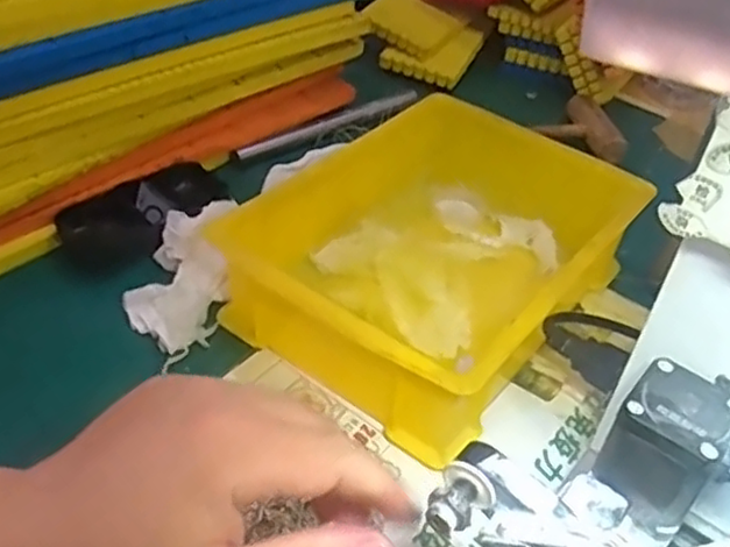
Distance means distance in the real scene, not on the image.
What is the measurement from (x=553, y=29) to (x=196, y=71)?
359mm

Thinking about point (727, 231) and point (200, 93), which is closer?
point (727, 231)

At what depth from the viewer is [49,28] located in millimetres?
455

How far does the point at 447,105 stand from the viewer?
53.0 centimetres

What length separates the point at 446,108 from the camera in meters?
0.53

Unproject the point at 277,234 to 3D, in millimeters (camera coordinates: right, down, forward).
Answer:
(-53, -24, 464)

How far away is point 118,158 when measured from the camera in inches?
20.70

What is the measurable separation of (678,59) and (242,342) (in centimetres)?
38.6

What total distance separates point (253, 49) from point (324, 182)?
148 millimetres

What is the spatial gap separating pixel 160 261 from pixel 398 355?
0.20 meters

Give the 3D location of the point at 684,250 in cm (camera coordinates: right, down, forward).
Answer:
(13.0, -0.9, 30.7)

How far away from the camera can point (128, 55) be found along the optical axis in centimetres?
49.6

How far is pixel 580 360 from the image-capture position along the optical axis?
41.3 cm

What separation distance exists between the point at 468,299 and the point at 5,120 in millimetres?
298

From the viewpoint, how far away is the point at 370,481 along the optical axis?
10.08 inches

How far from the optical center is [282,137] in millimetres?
614

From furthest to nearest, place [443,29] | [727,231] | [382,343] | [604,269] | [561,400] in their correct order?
[443,29] → [604,269] → [561,400] → [382,343] → [727,231]

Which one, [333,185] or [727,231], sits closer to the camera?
[727,231]

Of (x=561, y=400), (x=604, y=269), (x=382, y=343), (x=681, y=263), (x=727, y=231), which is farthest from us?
(x=604, y=269)

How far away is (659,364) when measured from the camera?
325 mm

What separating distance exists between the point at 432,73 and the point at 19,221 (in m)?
0.40

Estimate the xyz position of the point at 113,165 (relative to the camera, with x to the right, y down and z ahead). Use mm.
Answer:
(-173, -74, 525)
